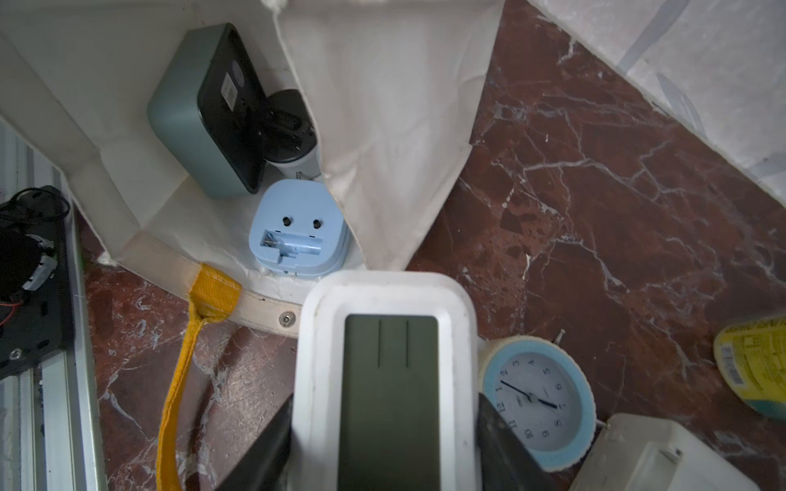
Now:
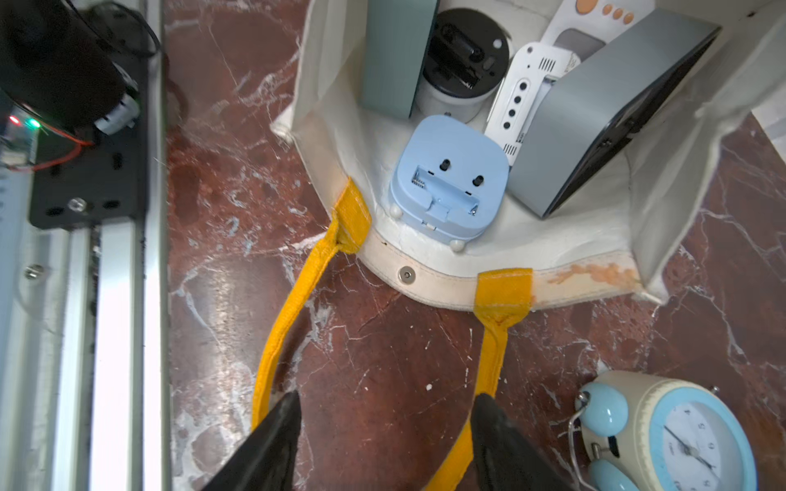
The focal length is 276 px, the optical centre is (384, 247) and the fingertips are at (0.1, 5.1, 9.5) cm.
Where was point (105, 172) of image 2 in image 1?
[35, 320]
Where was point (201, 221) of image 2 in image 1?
[117, 332]
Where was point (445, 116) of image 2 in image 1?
[288, 179]
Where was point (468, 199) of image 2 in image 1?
[315, 241]
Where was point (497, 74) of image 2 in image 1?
[313, 132]
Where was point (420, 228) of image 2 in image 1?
[290, 276]
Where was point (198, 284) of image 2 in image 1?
[119, 384]
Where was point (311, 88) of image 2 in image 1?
[128, 220]
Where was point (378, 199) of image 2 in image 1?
[250, 265]
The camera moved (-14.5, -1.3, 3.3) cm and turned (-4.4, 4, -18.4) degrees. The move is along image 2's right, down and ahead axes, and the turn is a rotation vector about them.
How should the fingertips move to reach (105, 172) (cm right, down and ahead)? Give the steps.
Same point in image 1: (35, 320)
Lens distortion: small
Without the rotation = (35, 320) rotated by (4.4, -4, 18.4) degrees = (-22, 177)
Disparity in x = -22 − 105 = -127 px
Pixels from centre = -22 − 384 = -406 px
Depth = (focal length × move right − pixels from centre × move ahead) ÷ disparity = (276 × (-14.5) − (-406) × 3.3) ÷ (-127) = (-4002 − (-1339.8)) ÷ (-127) = -2662.2 ÷ (-127) = 21.0 cm
Right of the camera ≈ -21.3 cm
Down from the camera ≈ -5.3 cm
From the fingertips = (right, down, depth) − fingertips = (-21.3, -5.3, 21.0) − (0.1, 5.1, 9.5) = (-21.4, -10.4, 11.5) cm
Would closing now pinch that exact spot? no
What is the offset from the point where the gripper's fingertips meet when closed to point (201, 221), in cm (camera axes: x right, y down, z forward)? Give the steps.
Same point in image 1: (117, 332)
Lens distortion: small
Without the rotation = (117, 332) rotated by (4.4, -4, 18.4) degrees = (69, 218)
Disparity in x = 69 − 201 = -132 px
Pixels from centre = 69 − 384 = -315 px
Depth = (focal length × move right − pixels from centre × move ahead) ÷ disparity = (276 × (-14.5) − (-315) × 3.3) ÷ (-132) = (-4002 − (-1039.5)) ÷ (-132) = -2962.5 ÷ (-132) = 22.4 cm
Right of the camera ≈ -14.9 cm
Down from the camera ≈ -1.9 cm
From the fingertips = (right, down, depth) − fingertips = (-14.9, -1.9, 22.4) − (0.1, 5.1, 9.5) = (-15.0, -7.0, 12.9) cm
Would closing now pinch that exact spot? no
